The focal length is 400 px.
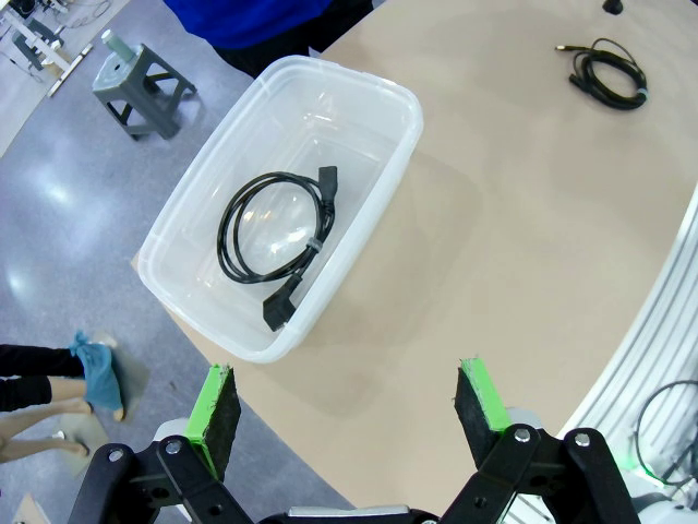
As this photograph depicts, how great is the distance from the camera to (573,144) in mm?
467

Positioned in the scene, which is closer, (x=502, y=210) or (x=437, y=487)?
(x=437, y=487)

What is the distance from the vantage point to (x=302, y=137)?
0.520 m

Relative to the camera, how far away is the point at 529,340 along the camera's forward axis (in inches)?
16.68

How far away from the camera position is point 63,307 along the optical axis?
167.6 centimetres

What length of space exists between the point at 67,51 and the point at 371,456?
3641 mm

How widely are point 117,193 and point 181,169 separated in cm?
41.1

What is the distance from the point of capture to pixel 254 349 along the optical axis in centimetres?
37.8

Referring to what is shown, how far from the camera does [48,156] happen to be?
2010 millimetres

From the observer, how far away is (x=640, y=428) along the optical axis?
0.481m

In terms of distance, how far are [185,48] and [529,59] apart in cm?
210.0

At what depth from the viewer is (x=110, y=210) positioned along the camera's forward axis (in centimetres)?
174.2

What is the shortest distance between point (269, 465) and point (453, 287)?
1.178m

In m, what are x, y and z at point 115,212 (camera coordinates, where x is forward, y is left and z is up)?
(1.731, 1.161, 0.287)

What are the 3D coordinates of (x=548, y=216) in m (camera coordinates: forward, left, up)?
(0.452, -0.253, 0.067)

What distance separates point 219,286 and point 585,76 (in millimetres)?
615

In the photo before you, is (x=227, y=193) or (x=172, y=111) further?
(x=172, y=111)

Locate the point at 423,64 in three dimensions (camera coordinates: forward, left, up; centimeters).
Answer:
(53.9, -11.6, 31.1)

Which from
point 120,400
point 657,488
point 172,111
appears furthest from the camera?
point 172,111

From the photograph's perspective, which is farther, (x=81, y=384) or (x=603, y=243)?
(x=81, y=384)

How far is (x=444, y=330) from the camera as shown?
44.5cm

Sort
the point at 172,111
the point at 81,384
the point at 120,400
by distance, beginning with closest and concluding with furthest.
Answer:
the point at 81,384 → the point at 120,400 → the point at 172,111

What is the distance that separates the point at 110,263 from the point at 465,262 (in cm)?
175.8
